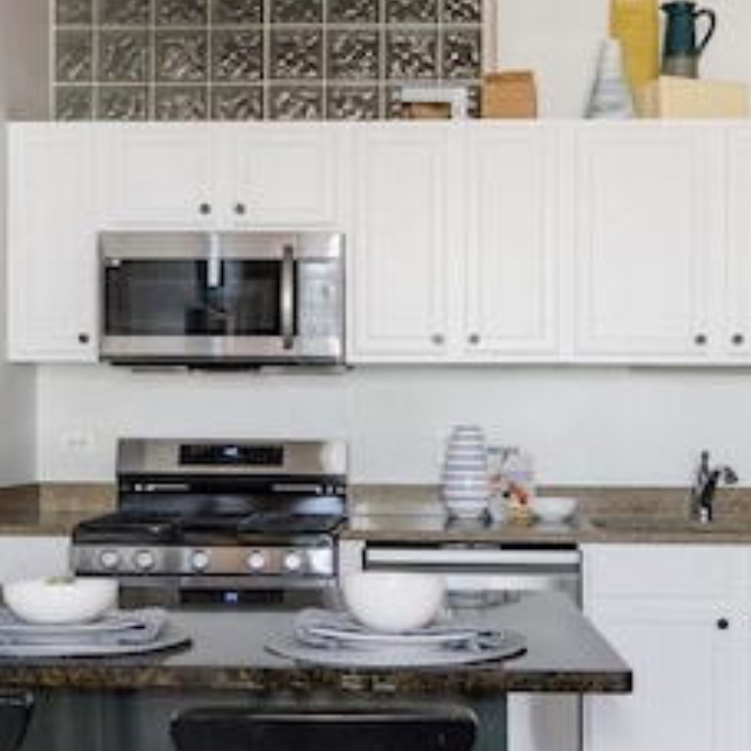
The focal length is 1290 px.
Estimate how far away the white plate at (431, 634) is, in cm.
180.8
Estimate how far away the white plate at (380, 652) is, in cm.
174.1
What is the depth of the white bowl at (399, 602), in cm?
183.9
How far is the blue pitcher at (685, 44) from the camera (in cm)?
410.2
